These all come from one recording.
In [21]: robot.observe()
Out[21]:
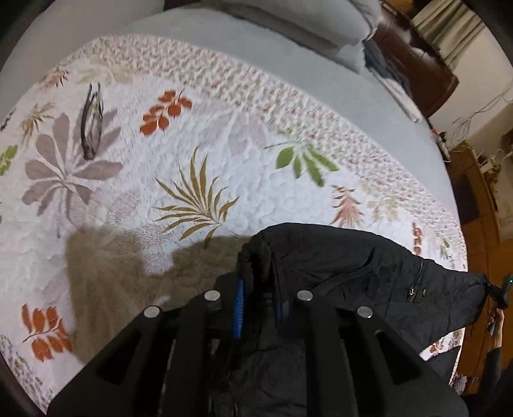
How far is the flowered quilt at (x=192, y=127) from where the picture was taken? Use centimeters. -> 23.5
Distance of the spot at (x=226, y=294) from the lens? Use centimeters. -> 7.9
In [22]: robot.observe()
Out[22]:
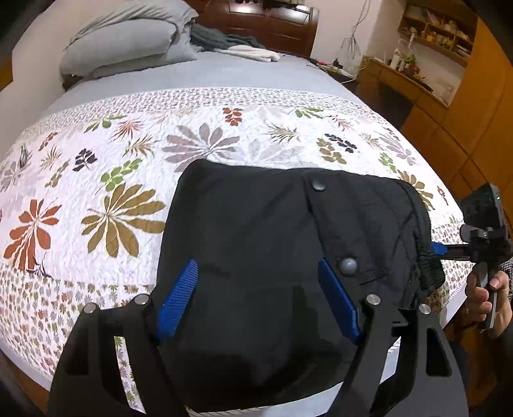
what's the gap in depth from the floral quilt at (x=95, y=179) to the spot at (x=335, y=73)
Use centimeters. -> 115.8
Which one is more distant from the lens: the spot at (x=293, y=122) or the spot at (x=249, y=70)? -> spot at (x=249, y=70)
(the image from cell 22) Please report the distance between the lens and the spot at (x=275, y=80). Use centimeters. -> 69.8
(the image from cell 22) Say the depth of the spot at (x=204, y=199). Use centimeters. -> 20.2
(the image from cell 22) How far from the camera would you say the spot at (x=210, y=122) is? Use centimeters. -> 42.0
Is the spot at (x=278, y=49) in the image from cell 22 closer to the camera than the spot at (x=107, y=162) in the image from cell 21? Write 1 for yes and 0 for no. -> 0
